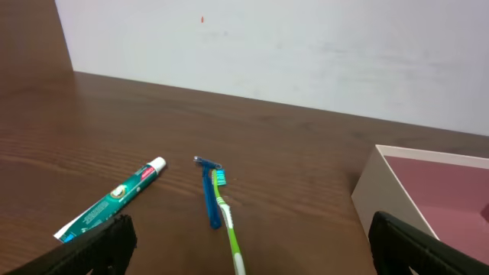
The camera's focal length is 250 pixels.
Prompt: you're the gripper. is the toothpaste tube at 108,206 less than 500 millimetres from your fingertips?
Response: yep

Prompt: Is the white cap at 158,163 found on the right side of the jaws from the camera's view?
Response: nope

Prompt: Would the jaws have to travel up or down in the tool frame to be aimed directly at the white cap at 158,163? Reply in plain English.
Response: In the tool frame, pointing straight at the white cap at 158,163 requires the gripper to move down.

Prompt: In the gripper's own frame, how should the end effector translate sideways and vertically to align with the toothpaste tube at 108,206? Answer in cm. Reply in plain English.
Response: To center the toothpaste tube at 108,206 on the tool axis, the gripper moves 15.8 centimetres left and 12.2 centimetres down.

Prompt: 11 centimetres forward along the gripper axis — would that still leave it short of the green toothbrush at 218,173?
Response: yep

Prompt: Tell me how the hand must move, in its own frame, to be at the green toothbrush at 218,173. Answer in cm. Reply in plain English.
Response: Using the gripper's own axes, the move from the fingertips to the green toothbrush at 218,173 is 4.0 centimetres left, 13.1 centimetres down and 22.9 centimetres forward.

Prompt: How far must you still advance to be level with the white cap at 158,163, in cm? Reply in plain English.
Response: The remaining forward travel before the fingers are even with the white cap at 158,163 is 22.4 centimetres.

